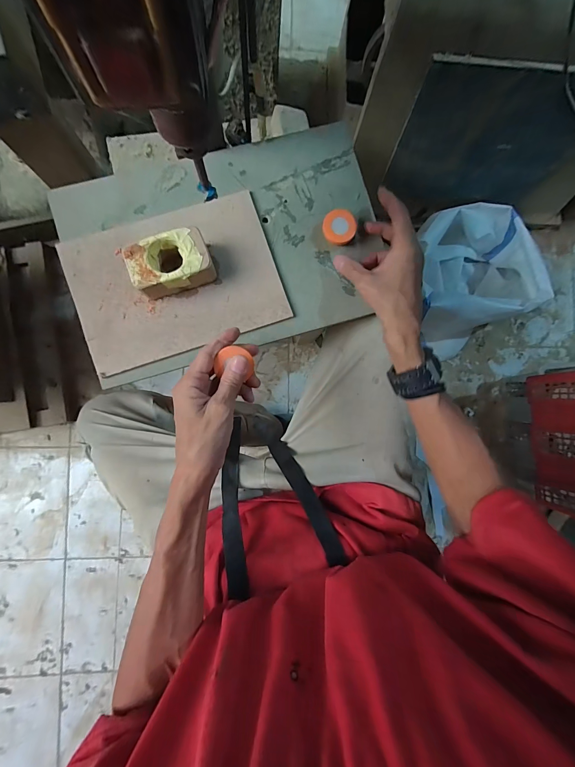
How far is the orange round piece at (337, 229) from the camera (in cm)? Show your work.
Opposite edges: (339, 208), (339, 245)
Physical span: about 4.3 cm
Span in the image = 245 - 208 = 37 px
Focal length: about 310 px
Distance = focal length * physical span / span in the image = 310 * 4.3 / 37 = 36.0 cm
